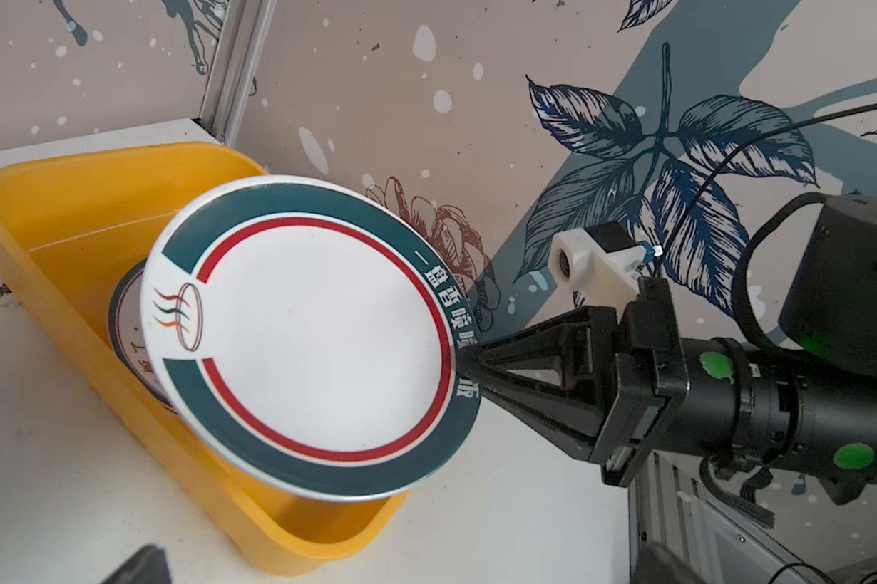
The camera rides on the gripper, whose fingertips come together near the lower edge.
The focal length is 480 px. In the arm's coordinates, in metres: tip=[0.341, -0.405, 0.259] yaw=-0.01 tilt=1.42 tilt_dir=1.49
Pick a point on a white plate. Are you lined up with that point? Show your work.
White plate: pixel (309, 335)
Going straight down, the gripper lands: below the image
Offset right in the image ~ -0.008 m
Offset up in the image ~ 0.151 m
Image right, in the arm's axes = (cos(yaw), sin(yaw)) = (cos(-0.01), sin(-0.01)) = (1.000, -0.010)
Image up, in the arm's axes = (-sin(yaw), cos(yaw)) = (0.010, 1.000)
Move = offset right * image right + offset up * image up = -0.008 * (1.000, -0.010) + 0.151 * (0.010, 1.000) = (-0.006, 0.151) m
Target = tip + move = (0.341, -0.405) + (-0.006, 0.151) = (0.335, -0.254) m
Distance to move = sqrt((-0.006)**2 + 0.151**2) = 0.151 m
Lined up (within 0.02 m)? 0.151 >= 0.02, so no
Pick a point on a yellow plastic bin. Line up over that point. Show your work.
Yellow plastic bin: pixel (50, 200)
Going straight down, the gripper lands: below the image
Offset right in the image ~ -0.209 m
Offset up in the image ~ 0.299 m
Image right, in the arm's axes = (cos(yaw), sin(yaw)) = (cos(-0.01), sin(-0.01)) = (1.000, -0.010)
Image up, in the arm's axes = (-sin(yaw), cos(yaw)) = (0.010, 1.000)
Move = offset right * image right + offset up * image up = -0.209 * (1.000, -0.010) + 0.299 * (0.010, 1.000) = (-0.206, 0.301) m
Target = tip + move = (0.341, -0.405) + (-0.206, 0.301) = (0.135, -0.104) m
Distance to move = sqrt((-0.206)**2 + 0.301**2) = 0.365 m
Lined up already (within 0.02 m)? 0.365 >= 0.02, so no
